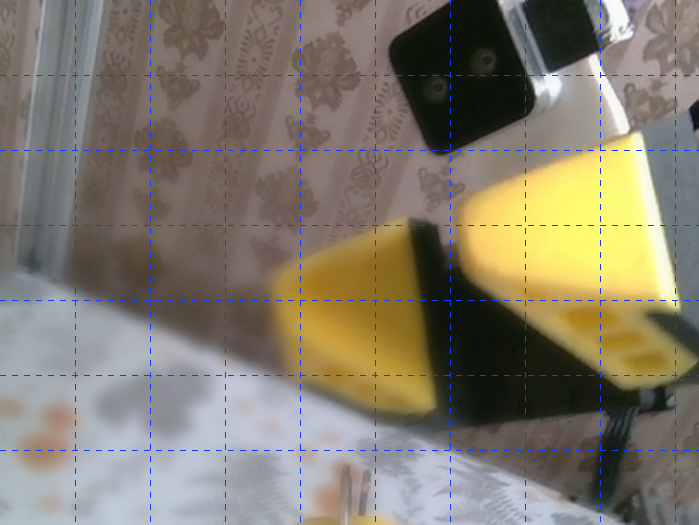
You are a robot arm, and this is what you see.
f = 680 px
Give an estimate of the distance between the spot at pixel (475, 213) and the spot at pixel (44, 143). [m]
0.695 meters
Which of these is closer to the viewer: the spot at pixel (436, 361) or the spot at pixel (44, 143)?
the spot at pixel (436, 361)
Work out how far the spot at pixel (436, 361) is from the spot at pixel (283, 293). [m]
0.058 meters
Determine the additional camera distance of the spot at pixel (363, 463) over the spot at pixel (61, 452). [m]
0.109 meters
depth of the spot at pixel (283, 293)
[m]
0.160 meters
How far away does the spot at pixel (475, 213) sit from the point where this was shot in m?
0.123 meters
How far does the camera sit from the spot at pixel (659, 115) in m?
0.612 meters
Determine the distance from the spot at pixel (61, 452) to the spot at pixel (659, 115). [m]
0.578 meters
